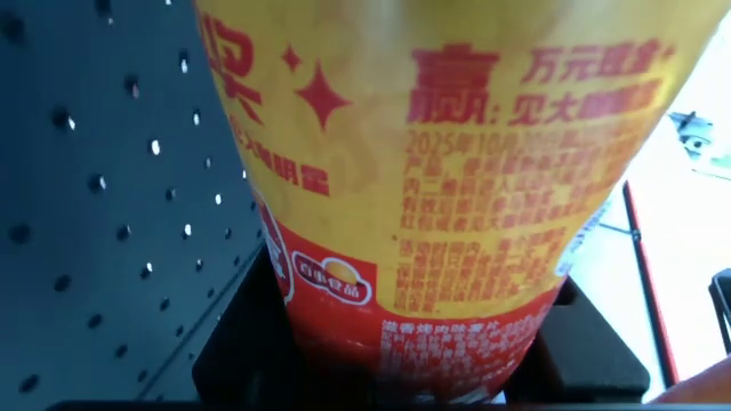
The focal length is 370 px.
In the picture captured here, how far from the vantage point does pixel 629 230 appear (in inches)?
14.77

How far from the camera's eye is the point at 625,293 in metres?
0.306

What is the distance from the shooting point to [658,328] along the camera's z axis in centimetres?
29.1

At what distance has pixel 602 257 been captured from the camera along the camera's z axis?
331 mm

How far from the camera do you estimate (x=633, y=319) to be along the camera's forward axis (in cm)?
29.1
